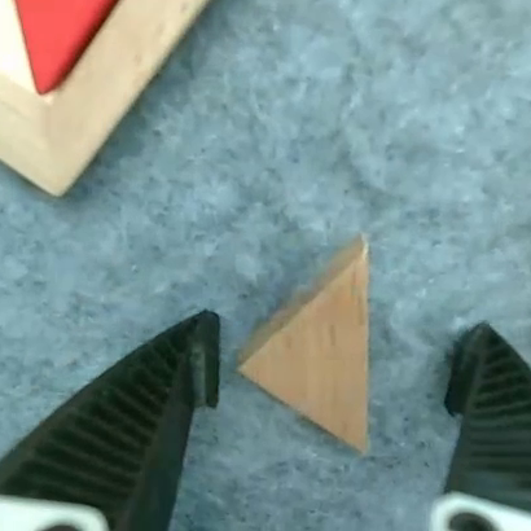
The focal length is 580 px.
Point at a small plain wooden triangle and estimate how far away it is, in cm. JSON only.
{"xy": [325, 355], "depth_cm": 11.3}
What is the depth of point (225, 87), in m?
0.10
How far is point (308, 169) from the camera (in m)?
0.10
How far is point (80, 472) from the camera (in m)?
0.08
